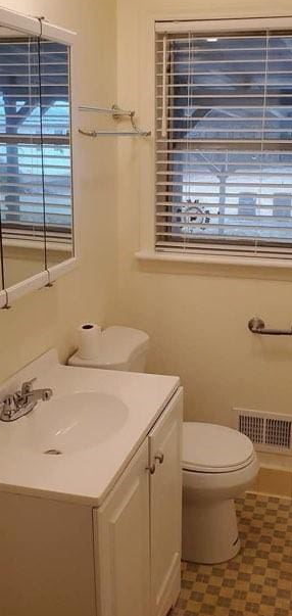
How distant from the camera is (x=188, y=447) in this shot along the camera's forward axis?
2586 millimetres

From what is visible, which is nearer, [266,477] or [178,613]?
[178,613]

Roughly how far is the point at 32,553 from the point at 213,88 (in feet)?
6.45

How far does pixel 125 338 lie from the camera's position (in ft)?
8.98

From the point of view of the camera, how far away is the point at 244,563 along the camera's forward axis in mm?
2598

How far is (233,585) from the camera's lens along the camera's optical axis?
8.13 ft

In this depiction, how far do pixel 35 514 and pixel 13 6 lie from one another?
1385 millimetres

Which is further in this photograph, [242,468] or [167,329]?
[167,329]

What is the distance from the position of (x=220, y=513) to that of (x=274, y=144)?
1.46 metres

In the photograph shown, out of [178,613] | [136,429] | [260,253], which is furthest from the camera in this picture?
[260,253]

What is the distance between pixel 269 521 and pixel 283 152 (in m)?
1.52

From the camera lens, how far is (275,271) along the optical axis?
9.23ft

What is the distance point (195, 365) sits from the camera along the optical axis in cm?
303

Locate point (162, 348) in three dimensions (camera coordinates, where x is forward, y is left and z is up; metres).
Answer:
(3.06, -0.08, -0.18)

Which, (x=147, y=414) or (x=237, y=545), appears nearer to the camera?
(x=147, y=414)

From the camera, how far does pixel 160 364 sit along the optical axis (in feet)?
10.1

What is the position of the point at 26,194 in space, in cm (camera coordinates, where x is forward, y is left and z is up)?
(192, 34, 32)

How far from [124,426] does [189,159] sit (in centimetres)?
139

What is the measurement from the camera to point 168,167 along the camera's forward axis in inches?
115

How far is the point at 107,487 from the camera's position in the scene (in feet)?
5.10

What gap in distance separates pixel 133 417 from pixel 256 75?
155 cm

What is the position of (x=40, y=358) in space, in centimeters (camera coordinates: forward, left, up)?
(223, 35, -16)

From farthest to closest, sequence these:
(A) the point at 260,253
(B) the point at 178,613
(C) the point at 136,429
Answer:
(A) the point at 260,253 > (B) the point at 178,613 > (C) the point at 136,429
